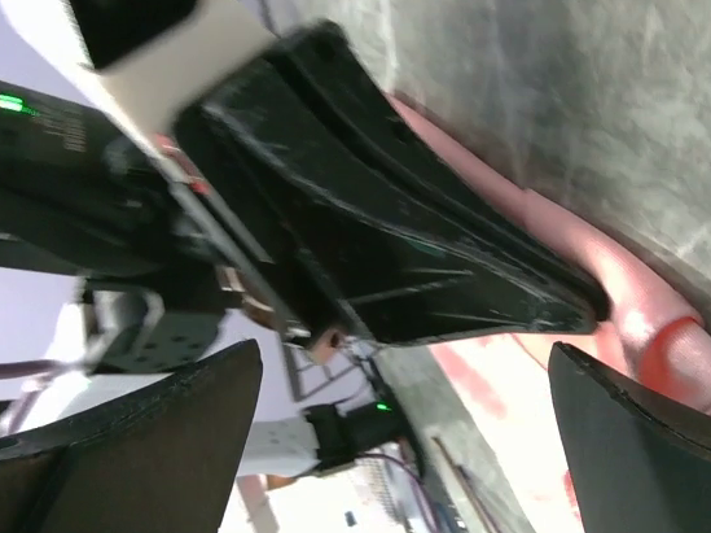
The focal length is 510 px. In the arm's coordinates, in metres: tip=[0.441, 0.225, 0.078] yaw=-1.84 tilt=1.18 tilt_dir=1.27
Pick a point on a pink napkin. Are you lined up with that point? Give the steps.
Pink napkin: at (653, 339)
Going straight down, the gripper lands at: (512, 316)
Error right in the image ≈ 0.034 m
Error up in the image ≈ 0.021 m (measured in the arm's xy plane; from this camera angle, the point appears below the landing spot)
Image right, in the arm's axes = (cos(yaw), sin(yaw)) = (cos(-1.84), sin(-1.84)) = (-0.266, -0.964)
Image up, in the arm's axes = (-sin(yaw), cos(yaw)) = (0.964, -0.266)
Move = error right × image right + error up × image up = 0.034 × (-0.266, -0.964) + 0.021 × (0.964, -0.266) = (0.011, -0.038) m
Goal = tip + move = (0.441, 0.225) + (0.011, -0.038) = (0.452, 0.187) m
Length of the move = √(0.011² + (-0.038)²) = 0.040 m
Lined up (within 0.02 m)? 0.040 ≥ 0.02, so no
